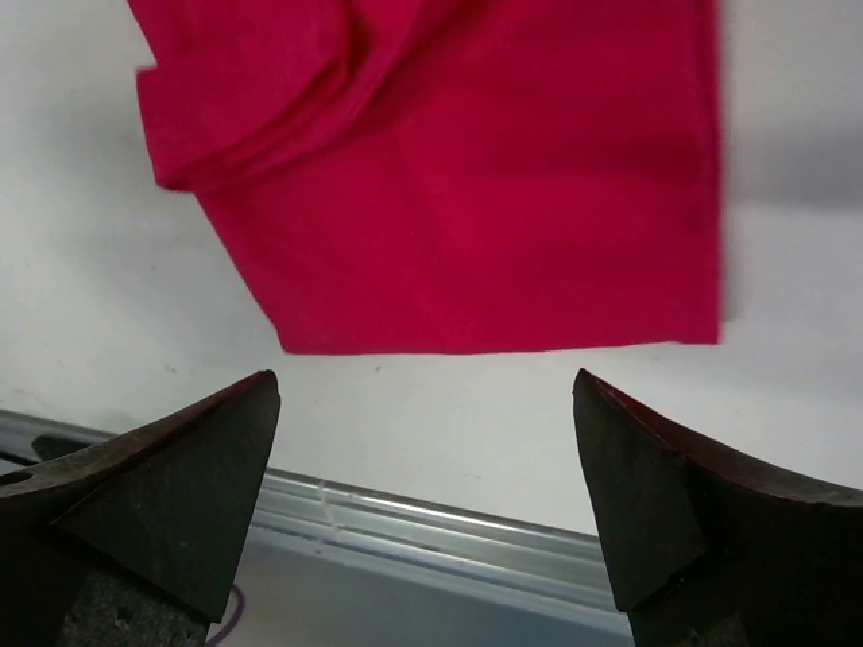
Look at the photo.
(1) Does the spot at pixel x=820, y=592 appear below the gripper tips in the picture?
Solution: yes
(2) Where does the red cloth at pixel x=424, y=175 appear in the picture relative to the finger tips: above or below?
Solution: above
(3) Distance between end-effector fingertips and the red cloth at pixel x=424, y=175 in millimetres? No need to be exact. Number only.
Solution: 101
